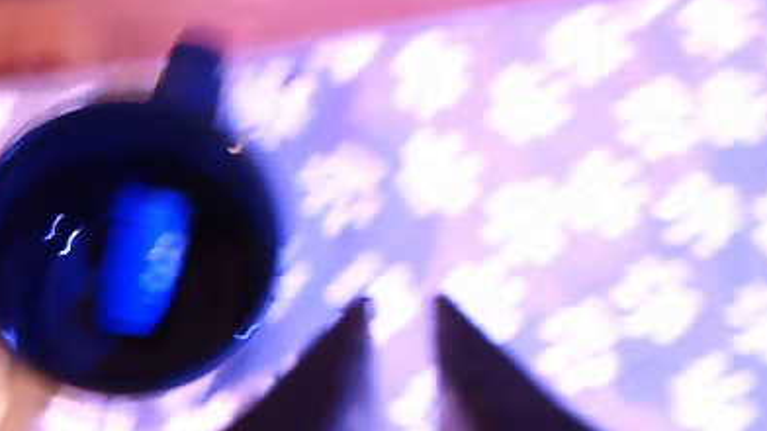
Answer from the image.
**how long the blue coffee capsule is?**
46 millimetres

**From this photo, how wide is the blue coffee capsule?**
24 millimetres

**Checking: how far is the blue coffee capsule at (147, 245) from the paw-print cloth at (699, 192)?**
228 millimetres

